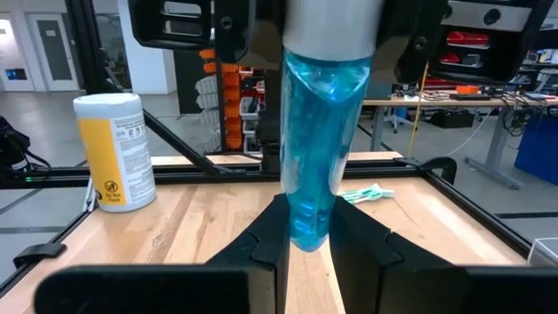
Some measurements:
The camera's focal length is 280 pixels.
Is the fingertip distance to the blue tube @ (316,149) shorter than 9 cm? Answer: Yep.
